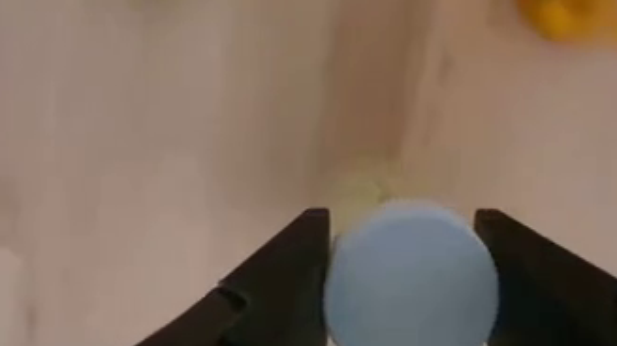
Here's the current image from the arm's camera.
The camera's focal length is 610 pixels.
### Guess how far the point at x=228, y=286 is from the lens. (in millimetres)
77

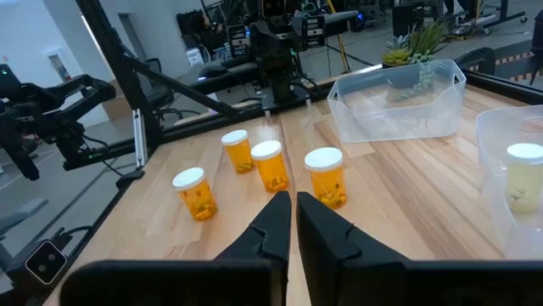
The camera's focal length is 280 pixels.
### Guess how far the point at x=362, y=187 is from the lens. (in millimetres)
367

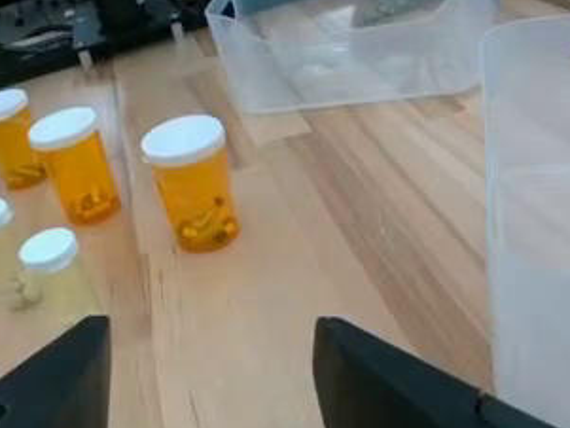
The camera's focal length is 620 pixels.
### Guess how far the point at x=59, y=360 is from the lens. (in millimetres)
80

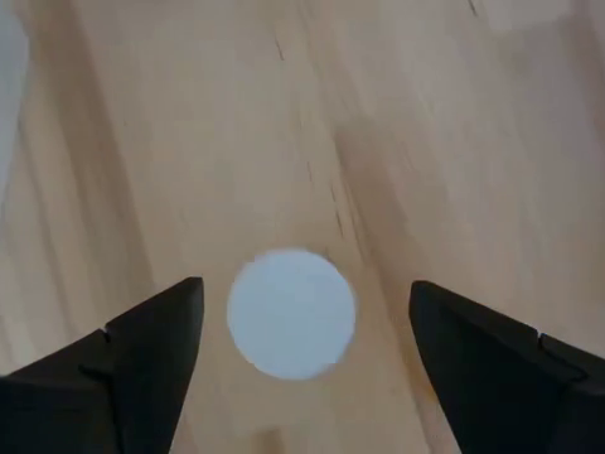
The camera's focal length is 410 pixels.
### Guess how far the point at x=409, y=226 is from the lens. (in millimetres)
213

